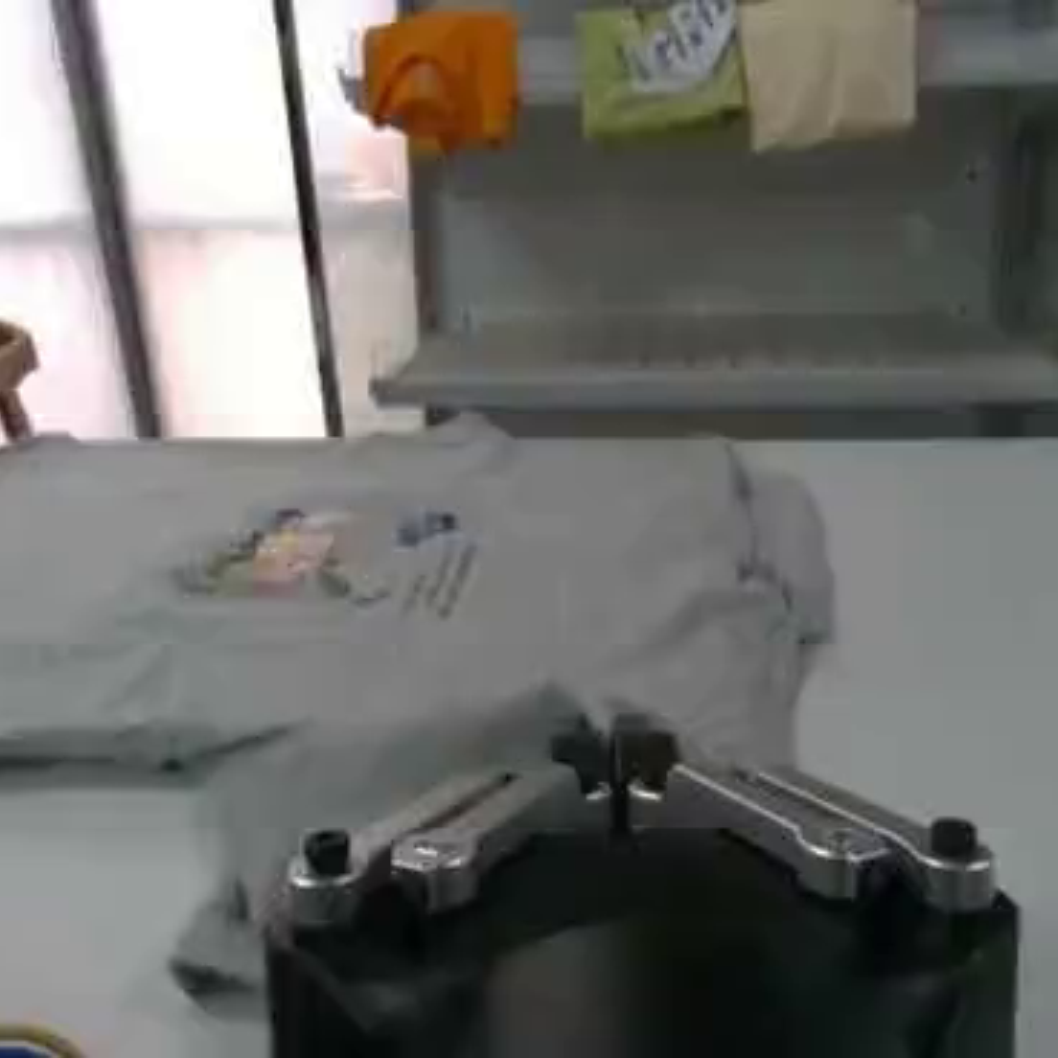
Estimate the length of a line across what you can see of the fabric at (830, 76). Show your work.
Real span ≈ 18.5 cm
Endpoints: (748, 76), (915, 76)
Span in the image = 915 − 748 = 167 px
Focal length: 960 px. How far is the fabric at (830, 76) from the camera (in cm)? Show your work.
Distance from the camera = focal length × real span ÷ span in the image = 960 × 18.5 ÷ 167 = 106.3 cm
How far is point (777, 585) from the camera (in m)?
0.451
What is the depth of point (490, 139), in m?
1.117
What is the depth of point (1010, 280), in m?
1.431
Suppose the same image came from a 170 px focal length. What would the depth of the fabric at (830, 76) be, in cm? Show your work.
Distance from the camera = focal length × real span ÷ span in the image = 170 × 18.5 ÷ 167 = 18.8 cm
